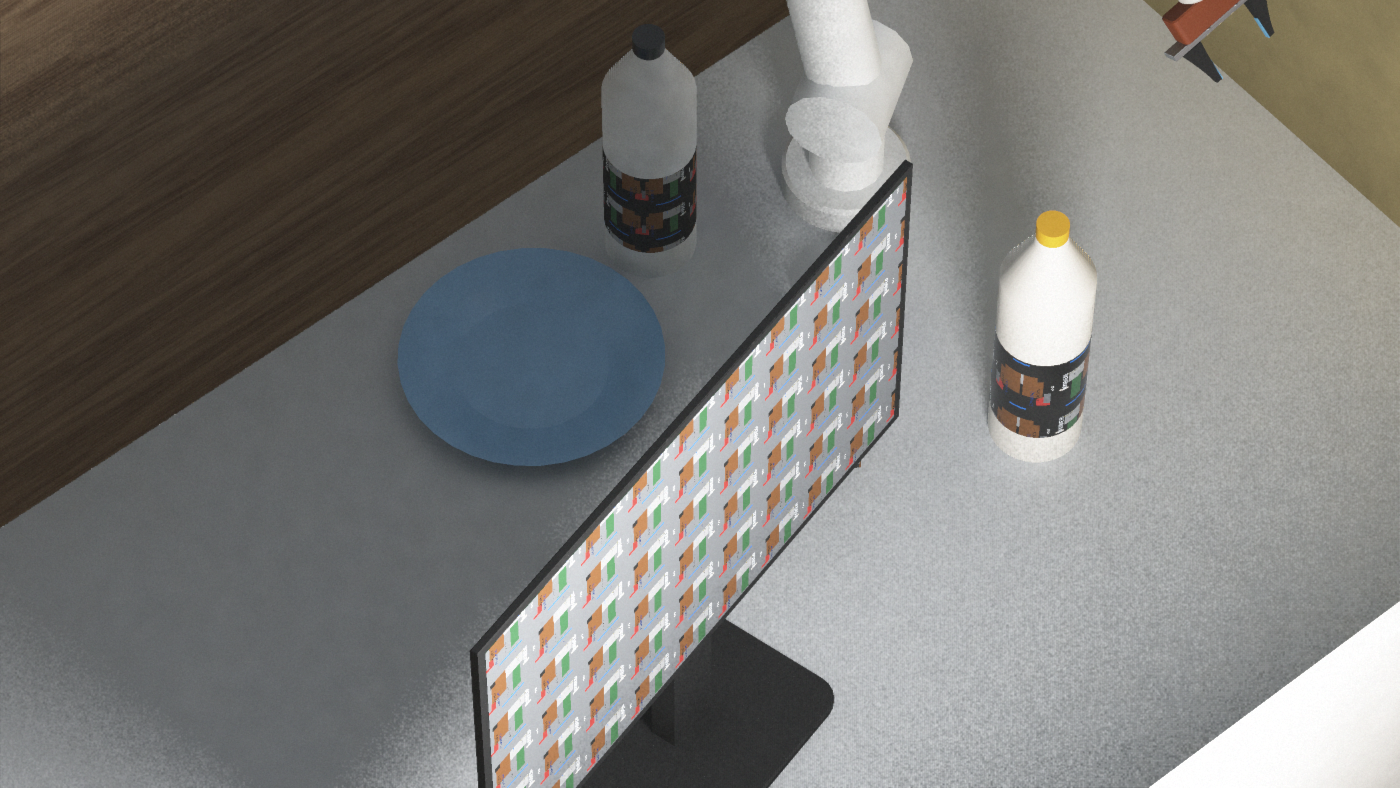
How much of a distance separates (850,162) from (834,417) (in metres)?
0.444

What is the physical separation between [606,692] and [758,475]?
9.04 inches

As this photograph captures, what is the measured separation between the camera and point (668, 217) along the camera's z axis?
504.5 cm

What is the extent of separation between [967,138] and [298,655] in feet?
2.825

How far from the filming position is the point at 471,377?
198.64 inches

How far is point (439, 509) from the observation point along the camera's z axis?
195.46 inches

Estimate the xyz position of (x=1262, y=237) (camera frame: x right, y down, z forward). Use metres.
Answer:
(0.539, -0.150, 5.146)

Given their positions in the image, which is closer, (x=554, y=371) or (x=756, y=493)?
(x=756, y=493)

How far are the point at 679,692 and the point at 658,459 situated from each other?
0.425 meters

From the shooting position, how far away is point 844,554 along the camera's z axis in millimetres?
4937

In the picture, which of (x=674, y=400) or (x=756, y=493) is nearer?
(x=756, y=493)

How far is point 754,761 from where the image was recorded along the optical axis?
4.798 meters

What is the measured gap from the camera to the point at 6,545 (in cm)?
494.1

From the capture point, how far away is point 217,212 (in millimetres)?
5204

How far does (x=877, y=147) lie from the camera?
16.517ft

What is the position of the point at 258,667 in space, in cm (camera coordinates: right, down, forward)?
(-40.0, 24.8, 486.5)
